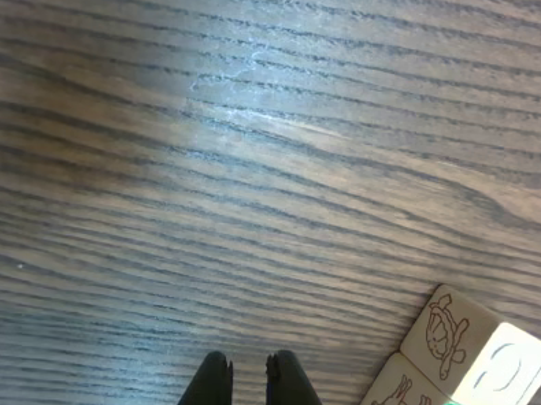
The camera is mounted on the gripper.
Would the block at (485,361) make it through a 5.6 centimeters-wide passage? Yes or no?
Yes
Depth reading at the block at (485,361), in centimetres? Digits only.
13.3
